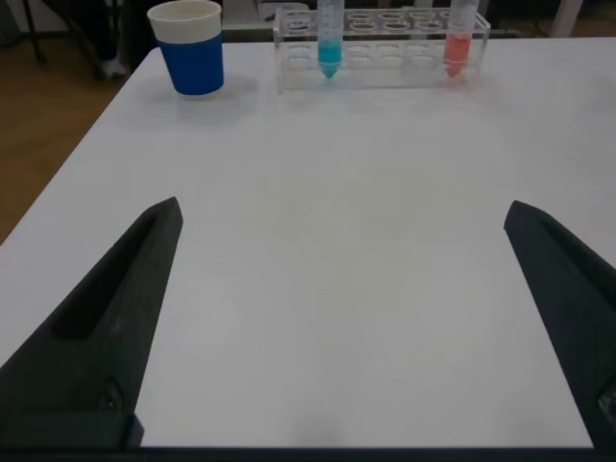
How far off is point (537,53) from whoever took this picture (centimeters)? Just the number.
57.1
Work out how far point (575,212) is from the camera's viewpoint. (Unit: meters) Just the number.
0.332
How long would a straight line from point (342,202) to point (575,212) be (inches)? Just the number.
7.5
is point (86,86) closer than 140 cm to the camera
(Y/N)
N
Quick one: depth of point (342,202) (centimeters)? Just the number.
34.8
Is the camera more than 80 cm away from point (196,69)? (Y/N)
N
